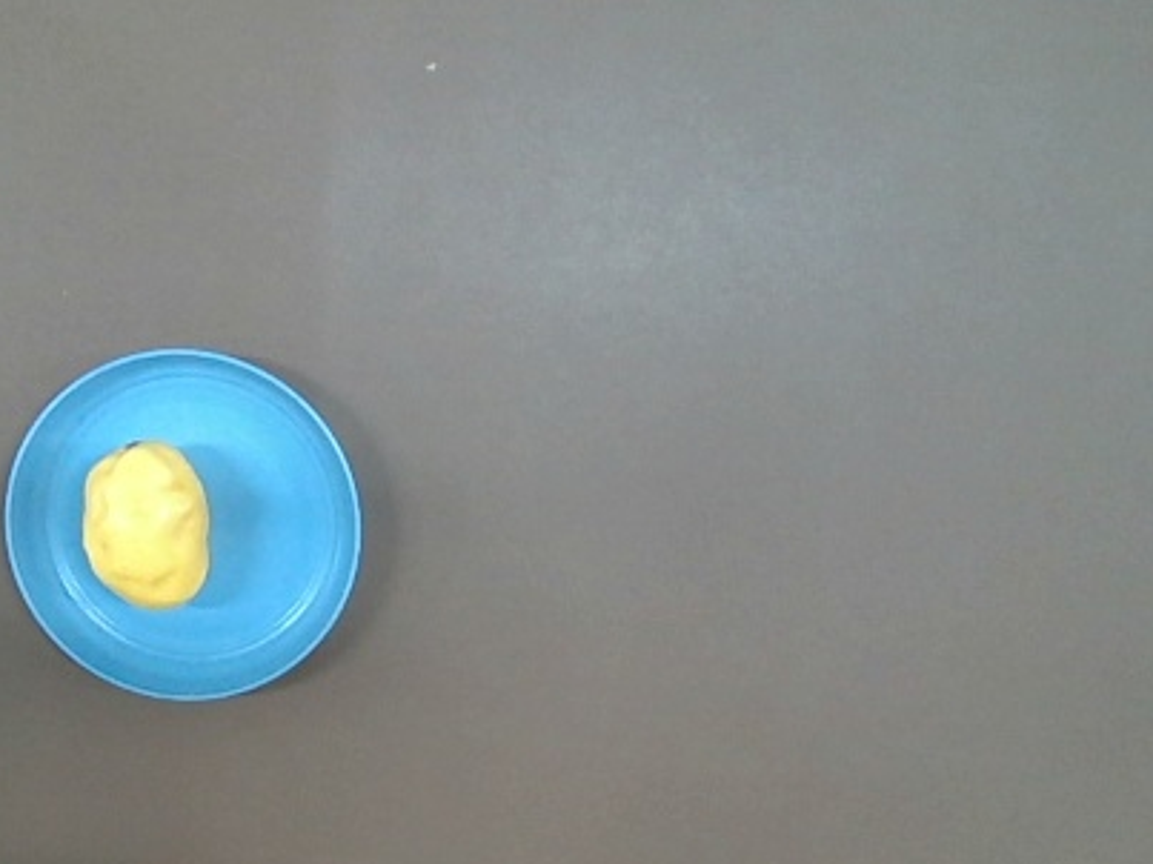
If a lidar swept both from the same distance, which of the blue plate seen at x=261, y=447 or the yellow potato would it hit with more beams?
The blue plate
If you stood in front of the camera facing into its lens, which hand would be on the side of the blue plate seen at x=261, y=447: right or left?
Right
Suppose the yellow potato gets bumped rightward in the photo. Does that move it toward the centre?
Yes
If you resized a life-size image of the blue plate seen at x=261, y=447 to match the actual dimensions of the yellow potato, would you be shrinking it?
Yes
